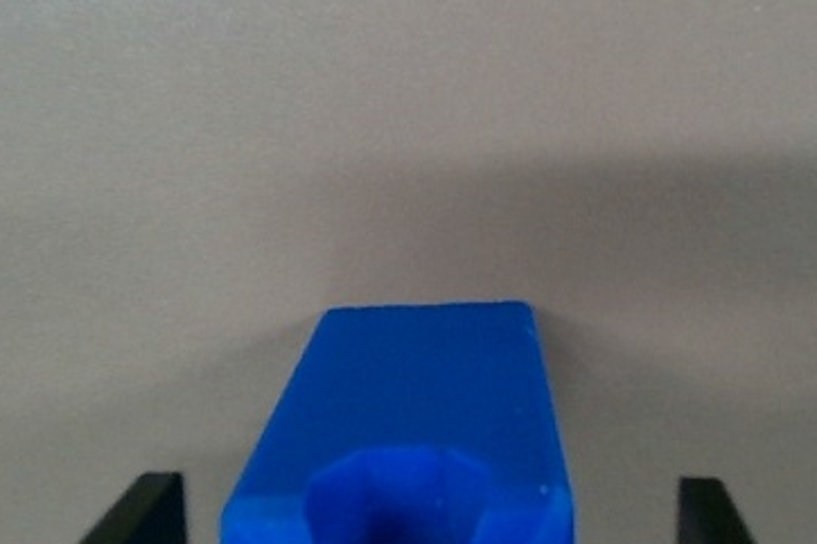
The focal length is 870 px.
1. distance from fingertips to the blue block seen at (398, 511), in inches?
roughly 1.6in
